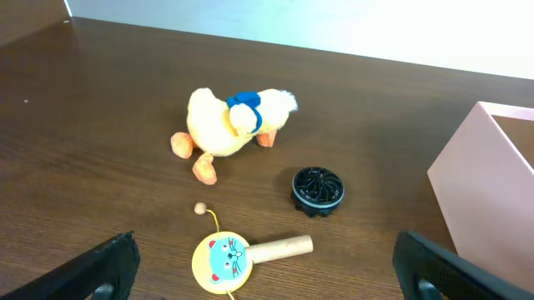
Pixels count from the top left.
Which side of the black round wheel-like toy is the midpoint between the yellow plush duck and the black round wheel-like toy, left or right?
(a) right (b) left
b
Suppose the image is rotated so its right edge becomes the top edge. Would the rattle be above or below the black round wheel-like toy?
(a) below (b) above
a
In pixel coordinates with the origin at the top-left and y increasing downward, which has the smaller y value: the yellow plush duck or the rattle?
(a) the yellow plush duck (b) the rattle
a
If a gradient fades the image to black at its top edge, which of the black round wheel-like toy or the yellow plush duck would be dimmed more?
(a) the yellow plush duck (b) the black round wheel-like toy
a
